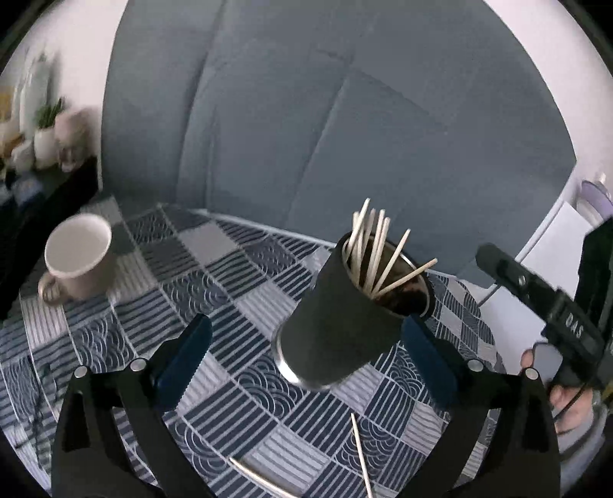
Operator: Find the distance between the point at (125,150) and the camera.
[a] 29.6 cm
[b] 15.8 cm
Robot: [a] 29.6 cm
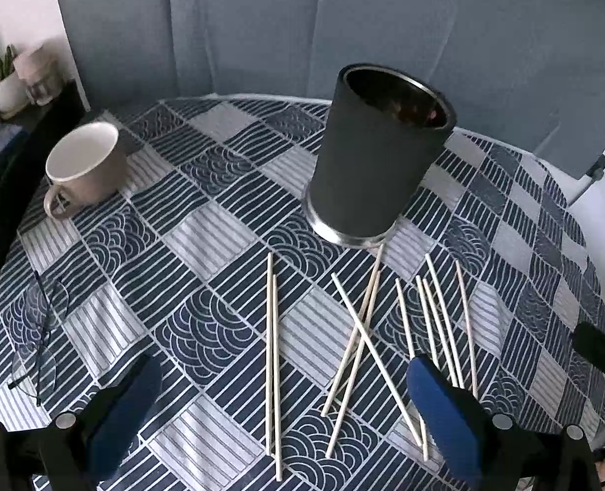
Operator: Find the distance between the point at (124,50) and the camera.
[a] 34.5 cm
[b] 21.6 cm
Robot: [a] 34.5 cm
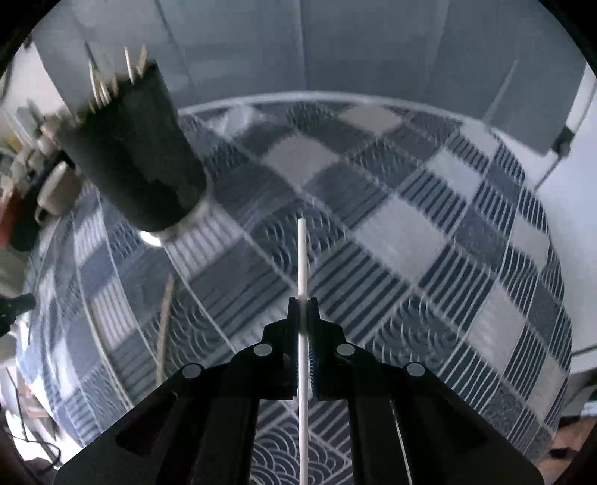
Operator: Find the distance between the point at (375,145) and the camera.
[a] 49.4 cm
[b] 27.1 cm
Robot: [b] 27.1 cm
